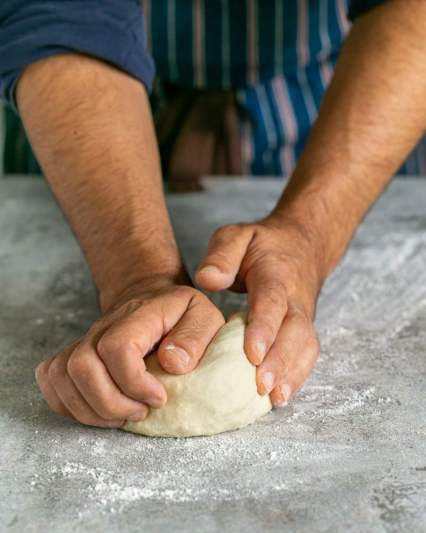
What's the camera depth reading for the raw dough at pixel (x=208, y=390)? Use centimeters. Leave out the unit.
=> 75.4
